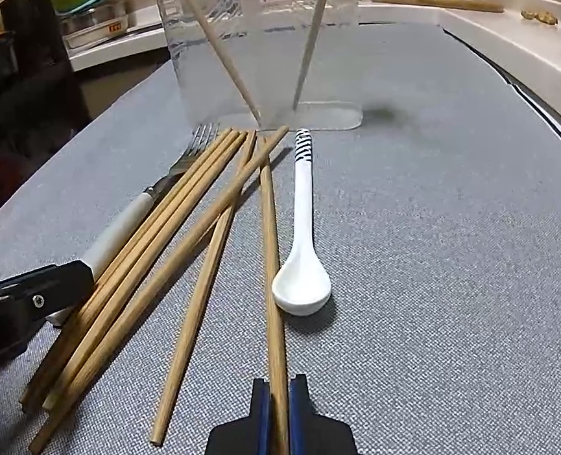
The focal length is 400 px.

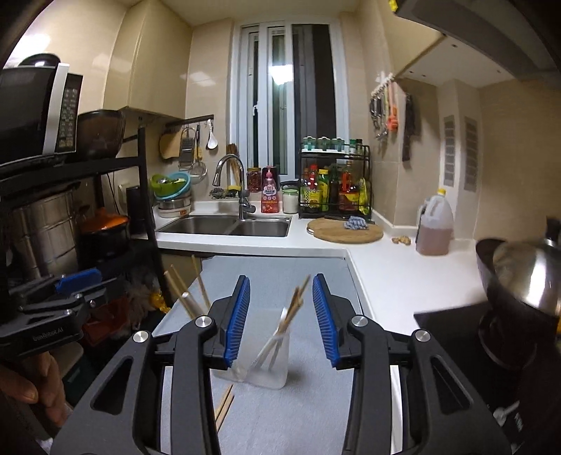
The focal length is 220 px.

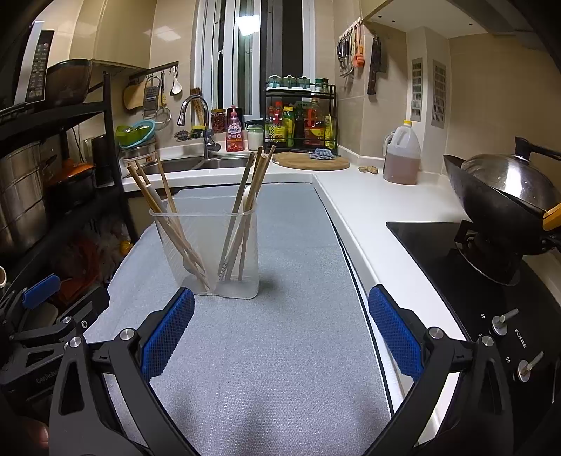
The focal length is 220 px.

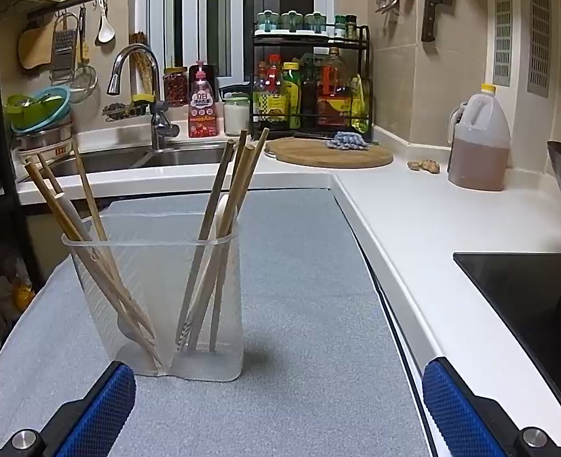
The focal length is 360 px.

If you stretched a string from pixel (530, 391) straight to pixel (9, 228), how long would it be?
roughly 109.0 centimetres

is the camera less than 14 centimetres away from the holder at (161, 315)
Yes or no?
no

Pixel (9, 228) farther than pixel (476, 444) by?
roughly 68.3 centimetres

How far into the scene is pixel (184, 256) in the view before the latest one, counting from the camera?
roughly 29.8 centimetres

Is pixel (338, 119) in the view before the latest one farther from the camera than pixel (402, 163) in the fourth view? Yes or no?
yes

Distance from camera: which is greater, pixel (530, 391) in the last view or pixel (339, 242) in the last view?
pixel (339, 242) in the last view

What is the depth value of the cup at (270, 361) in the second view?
roughly 28.7 centimetres

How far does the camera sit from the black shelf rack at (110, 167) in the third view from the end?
roughly 54.1 centimetres

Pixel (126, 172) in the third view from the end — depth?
roughly 99.4 centimetres

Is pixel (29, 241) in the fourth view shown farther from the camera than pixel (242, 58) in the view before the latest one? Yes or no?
no

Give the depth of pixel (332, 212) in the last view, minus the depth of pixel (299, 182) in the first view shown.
44.5 centimetres

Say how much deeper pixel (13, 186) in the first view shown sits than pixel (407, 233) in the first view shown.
roughly 53.6 centimetres

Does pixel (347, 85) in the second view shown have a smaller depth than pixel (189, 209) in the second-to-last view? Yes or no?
no

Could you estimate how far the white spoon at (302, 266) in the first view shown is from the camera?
roughly 16.0 centimetres

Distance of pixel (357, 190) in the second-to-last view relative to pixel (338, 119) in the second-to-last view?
roughly 66.9 centimetres

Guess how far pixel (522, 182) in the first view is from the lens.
roughly 21.1 centimetres

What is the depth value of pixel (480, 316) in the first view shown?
roughly 13.9 centimetres

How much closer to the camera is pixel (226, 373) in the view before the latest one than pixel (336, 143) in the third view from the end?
85.6 centimetres

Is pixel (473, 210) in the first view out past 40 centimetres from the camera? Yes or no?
no

